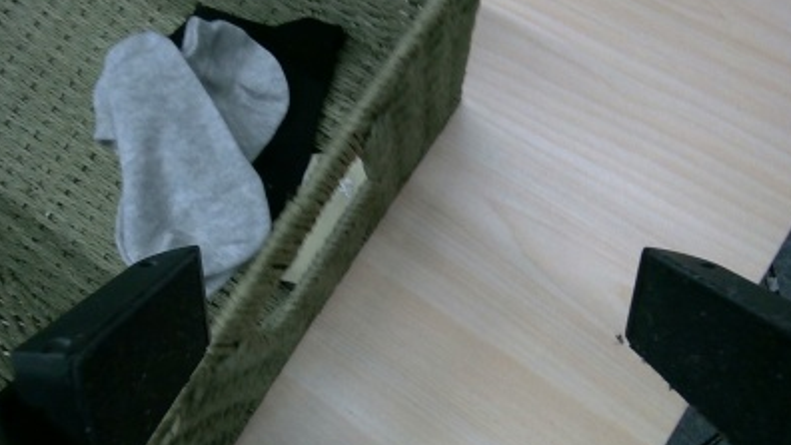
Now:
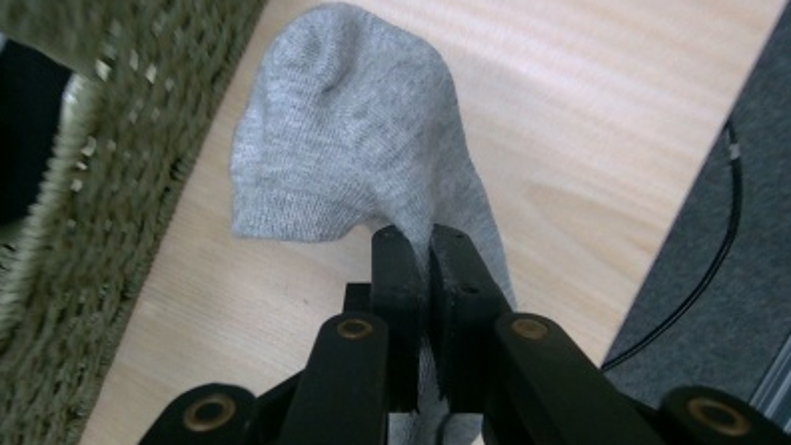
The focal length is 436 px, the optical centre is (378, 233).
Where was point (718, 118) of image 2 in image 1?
[767, 258]
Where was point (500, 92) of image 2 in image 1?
[603, 216]
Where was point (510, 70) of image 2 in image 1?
[612, 202]
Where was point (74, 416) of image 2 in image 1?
[249, 409]
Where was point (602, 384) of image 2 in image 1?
on the gripper
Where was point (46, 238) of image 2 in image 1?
[316, 272]
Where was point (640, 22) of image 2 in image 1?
[709, 183]
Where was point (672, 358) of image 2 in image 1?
out of view
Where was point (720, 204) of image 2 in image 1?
hidden
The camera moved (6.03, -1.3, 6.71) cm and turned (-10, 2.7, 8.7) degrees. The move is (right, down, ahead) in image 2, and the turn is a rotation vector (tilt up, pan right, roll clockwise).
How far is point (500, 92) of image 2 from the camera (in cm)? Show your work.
Match in image 1: (603, 216)
Lens distortion: small
Without the rotation = (603, 216) rotated by (10, -2.7, -8.7) degrees = (573, 107)
Parallax in x = 573 - 500 = 73 px
Pixels from centre = 573 - 378 = 195 px
Depth = (focal length · move right - pixels from centre · move ahead) / parallax = (436 · 6.03 - 195 · 6.71) / 73 = (2629.08 - 1308.45) / 73 = 1320.63 / 73 = 18.1 cm
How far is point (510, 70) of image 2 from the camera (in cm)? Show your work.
Match in image 1: (612, 202)
Lens distortion: small
Without the rotation = (612, 202) rotated by (10, -2.7, -8.7) degrees = (581, 91)
Parallax in x = 581 - 510 = 71 px
Pixels from centre = 581 - 378 = 203 px
Depth = (focal length · move right - pixels from centre · move ahead) / parallax = (436 · 6.03 - 203 · 6.71) / 71 = (2629.08 - 1362.13) / 71 = 1266.95 / 71 = 17.8 cm
